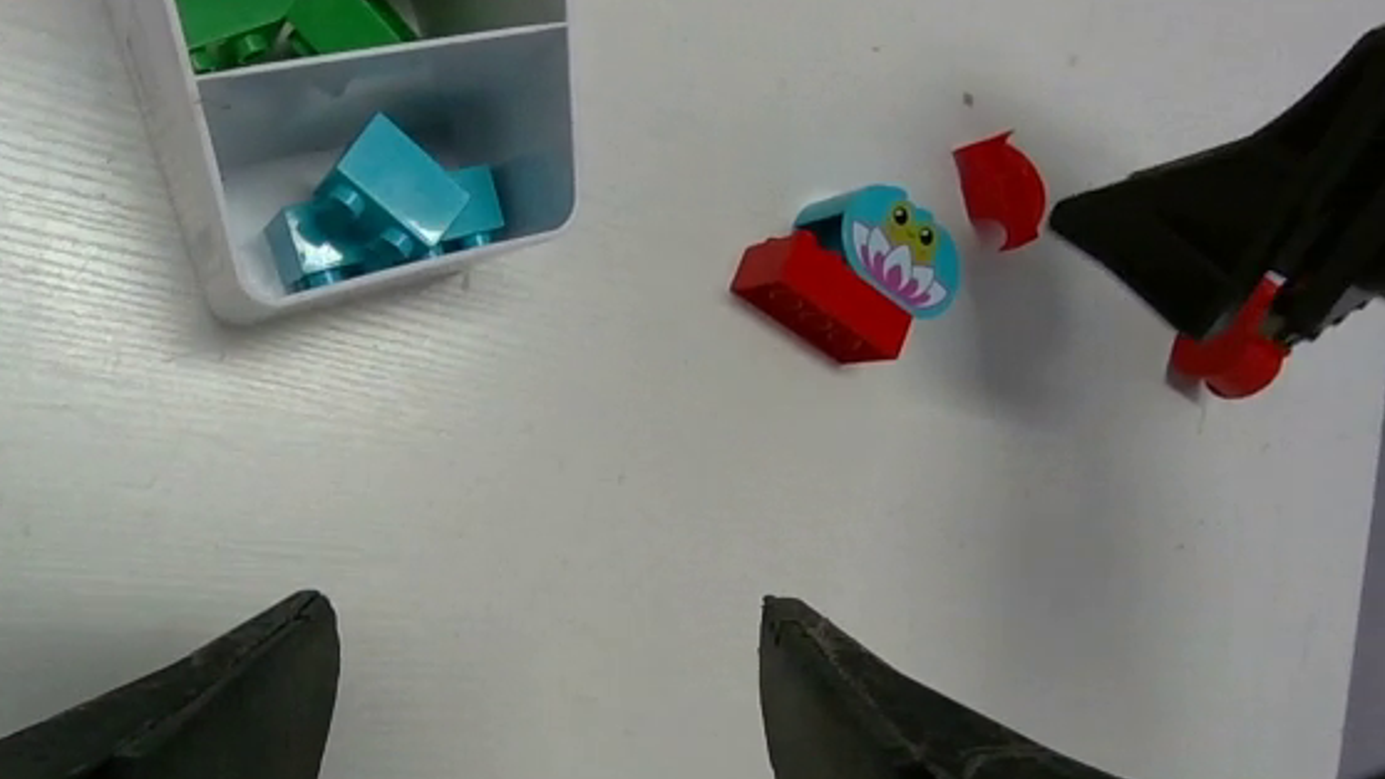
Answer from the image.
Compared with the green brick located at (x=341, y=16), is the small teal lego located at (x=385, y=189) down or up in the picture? Down
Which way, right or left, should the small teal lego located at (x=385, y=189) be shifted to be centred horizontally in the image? Right
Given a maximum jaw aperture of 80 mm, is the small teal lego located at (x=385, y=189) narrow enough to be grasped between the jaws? Yes
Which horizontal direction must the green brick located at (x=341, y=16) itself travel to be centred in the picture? Right
